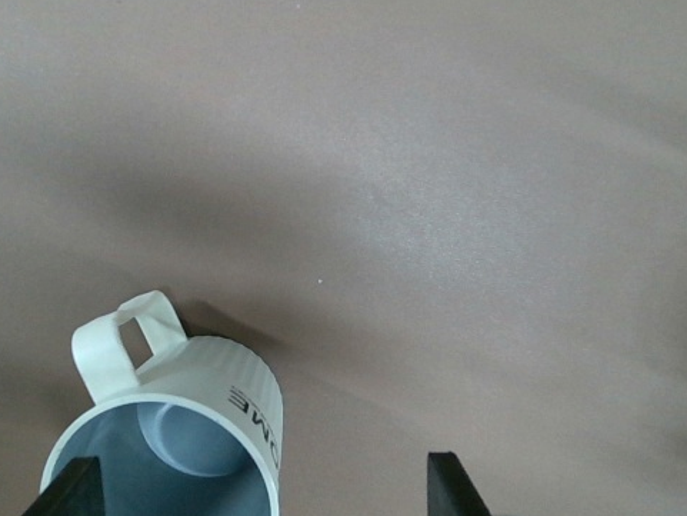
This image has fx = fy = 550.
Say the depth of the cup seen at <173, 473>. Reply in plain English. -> Seen from the camera, the cup seen at <173, 473> lies at a depth of 25.8 centimeters.
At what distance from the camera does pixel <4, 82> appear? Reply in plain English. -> The camera depth at pixel <4, 82> is 25.1 centimeters.
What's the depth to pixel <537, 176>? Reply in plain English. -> The estimated depth of pixel <537, 176> from the camera is 27.3 centimeters.
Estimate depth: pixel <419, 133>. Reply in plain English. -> The camera depth at pixel <419, 133> is 26.7 centimeters.
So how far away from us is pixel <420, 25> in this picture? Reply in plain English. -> Relative to the camera, pixel <420, 25> sits at a depth of 26.1 centimeters.
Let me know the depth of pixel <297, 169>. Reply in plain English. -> Pixel <297, 169> is at a depth of 26.5 centimeters.
